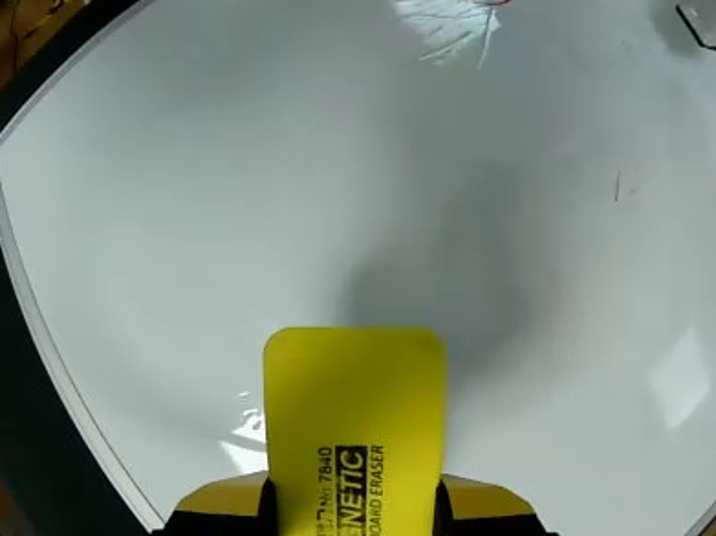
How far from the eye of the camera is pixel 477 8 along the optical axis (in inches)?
7.88

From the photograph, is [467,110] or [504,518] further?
[467,110]

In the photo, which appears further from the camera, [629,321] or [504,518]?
[629,321]

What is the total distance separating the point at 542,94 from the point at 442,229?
10.9cm

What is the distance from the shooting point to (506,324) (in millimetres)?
178

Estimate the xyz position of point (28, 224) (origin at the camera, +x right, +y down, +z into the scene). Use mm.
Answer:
(-225, -39, 192)

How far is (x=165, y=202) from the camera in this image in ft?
0.621

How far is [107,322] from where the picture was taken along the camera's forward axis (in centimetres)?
18.3

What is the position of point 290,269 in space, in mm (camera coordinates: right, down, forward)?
(-32, 1, 183)

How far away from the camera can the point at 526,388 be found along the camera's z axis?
17.4cm

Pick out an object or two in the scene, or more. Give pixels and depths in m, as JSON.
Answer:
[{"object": "eraser", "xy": [358, 480], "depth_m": 0.086}]

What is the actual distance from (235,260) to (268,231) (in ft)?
0.072

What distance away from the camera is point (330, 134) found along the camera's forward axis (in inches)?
7.51

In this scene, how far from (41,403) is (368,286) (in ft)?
0.749

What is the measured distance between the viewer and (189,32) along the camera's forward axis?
0.204 meters

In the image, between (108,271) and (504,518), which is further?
(108,271)

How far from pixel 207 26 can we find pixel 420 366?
0.799ft

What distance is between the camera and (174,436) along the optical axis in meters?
0.175
